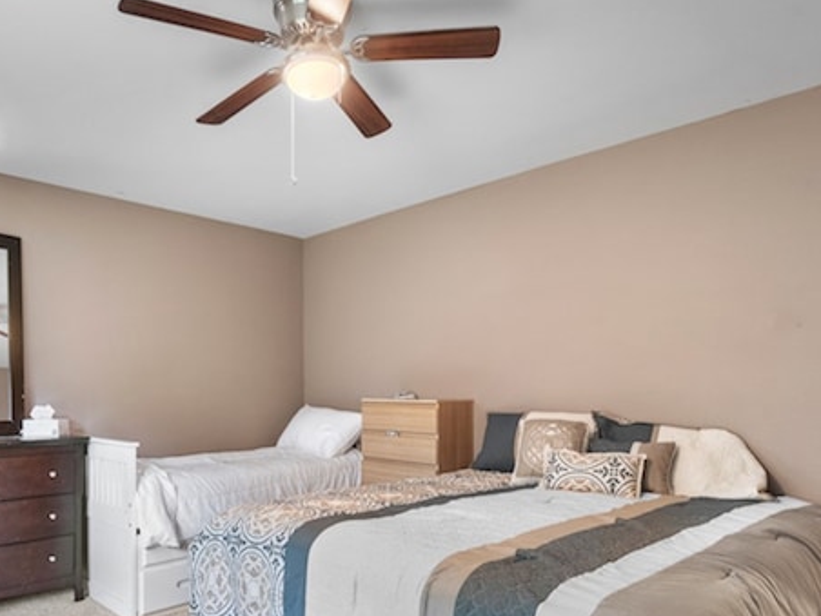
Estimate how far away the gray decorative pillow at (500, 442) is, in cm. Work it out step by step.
Endpoints: (502, 411), (492, 472)
Actual size ~ 34.6 cm
Apparent size = sqrt((502 - 492)**2 + (472 - 411)**2) = 62 px
Focal length ~ 590 px
Depth = focal length * actual size / apparent size = 590 * 34.6 / 62 = 329.3 cm
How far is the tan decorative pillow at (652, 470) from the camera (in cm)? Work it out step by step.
Endpoints: (588, 451), (677, 452)
Actual size ~ 39.6 cm
Apparent size = sqrt((677 - 588)**2 + (452 - 451)**2) = 89 px
Depth = focal length * actual size / apparent size = 590 * 39.6 / 89 = 262.5 cm
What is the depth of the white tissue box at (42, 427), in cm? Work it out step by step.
Endpoints: (21, 429), (70, 428)
Actual size ~ 27.4 cm
Apparent size = sqrt((70 - 21)**2 + (429 - 428)**2) = 49 px
Depth = focal length * actual size / apparent size = 590 * 27.4 / 49 = 329.9 cm
